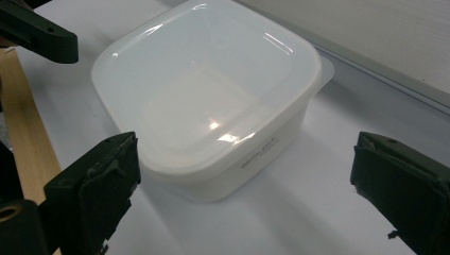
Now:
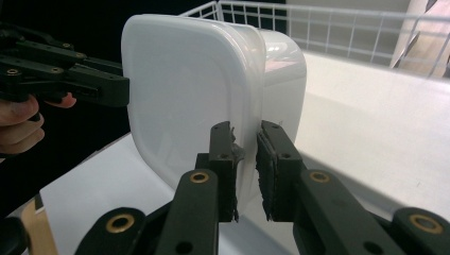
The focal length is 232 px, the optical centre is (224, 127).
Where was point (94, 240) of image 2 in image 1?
on the gripper
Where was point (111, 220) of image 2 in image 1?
on the gripper
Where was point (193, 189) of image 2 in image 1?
on the gripper
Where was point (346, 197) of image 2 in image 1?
on the gripper
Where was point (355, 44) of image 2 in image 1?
out of view
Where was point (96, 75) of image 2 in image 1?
moved
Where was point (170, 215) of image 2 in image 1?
on the gripper
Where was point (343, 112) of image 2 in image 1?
out of view
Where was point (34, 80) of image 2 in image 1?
out of view
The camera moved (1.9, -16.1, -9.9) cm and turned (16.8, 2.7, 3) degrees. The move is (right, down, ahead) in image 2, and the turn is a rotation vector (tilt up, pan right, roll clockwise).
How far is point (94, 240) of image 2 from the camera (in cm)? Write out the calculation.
Same point in image 1: it moves with the camera, so can't triangulate
Estimated depth ≈ 5.0 cm
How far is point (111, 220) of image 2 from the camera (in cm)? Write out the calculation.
Same point in image 1: it moves with the camera, so can't triangulate
Estimated depth ≈ 5.5 cm
